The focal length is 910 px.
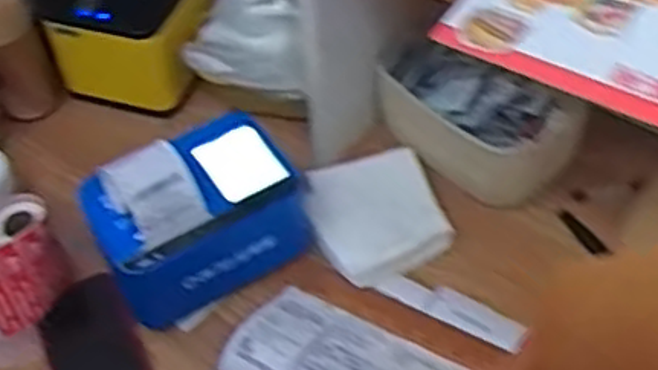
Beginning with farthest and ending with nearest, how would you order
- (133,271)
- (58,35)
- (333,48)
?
(58,35) → (333,48) → (133,271)

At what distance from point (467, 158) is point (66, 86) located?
1.822ft

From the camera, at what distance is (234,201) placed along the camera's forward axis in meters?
0.83

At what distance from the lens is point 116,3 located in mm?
1186

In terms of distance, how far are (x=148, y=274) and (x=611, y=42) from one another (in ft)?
1.44

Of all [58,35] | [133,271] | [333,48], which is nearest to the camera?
[133,271]

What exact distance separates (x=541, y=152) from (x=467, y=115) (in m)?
0.08

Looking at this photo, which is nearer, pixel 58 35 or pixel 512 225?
pixel 512 225

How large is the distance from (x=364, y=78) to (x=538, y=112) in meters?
0.18

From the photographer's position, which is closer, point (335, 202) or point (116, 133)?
point (335, 202)

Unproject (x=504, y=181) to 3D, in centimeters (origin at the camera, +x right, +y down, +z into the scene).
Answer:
(17.8, -0.4, 92.7)

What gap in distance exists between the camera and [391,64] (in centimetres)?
92.7

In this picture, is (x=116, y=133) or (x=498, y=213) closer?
(x=498, y=213)

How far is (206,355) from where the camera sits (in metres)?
0.82

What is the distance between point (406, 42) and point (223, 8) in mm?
309

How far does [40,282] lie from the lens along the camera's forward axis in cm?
84.6

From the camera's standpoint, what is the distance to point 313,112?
3.160 ft

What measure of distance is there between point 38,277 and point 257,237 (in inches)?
8.13

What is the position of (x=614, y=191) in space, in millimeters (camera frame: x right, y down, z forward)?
(273, 6, 879)

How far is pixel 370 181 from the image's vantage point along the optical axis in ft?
3.02

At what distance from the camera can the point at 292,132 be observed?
3.237 ft

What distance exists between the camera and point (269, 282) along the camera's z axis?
0.87m

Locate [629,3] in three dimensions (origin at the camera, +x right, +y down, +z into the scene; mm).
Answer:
(197, -119, 598)
